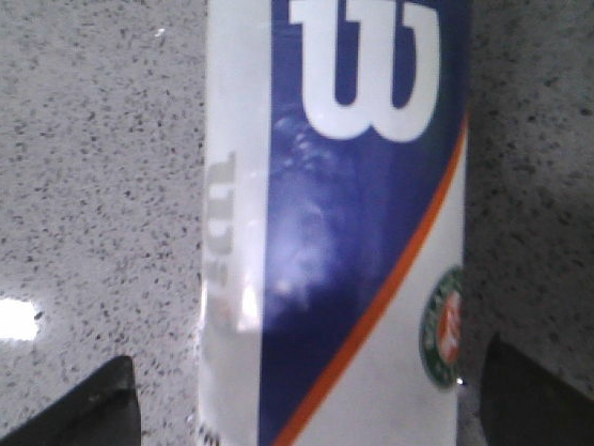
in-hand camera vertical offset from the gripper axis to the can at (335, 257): up by 0.03 metres
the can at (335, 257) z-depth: 0.12 metres
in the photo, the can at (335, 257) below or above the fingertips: above
